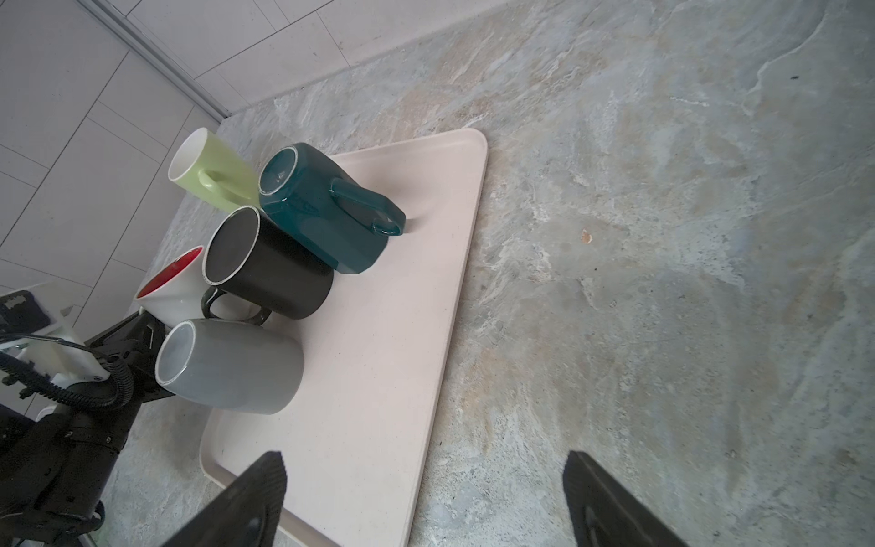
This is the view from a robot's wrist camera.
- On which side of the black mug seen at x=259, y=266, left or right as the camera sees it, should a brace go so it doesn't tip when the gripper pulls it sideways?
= right
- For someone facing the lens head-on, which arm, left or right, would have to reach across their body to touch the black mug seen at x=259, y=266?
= left
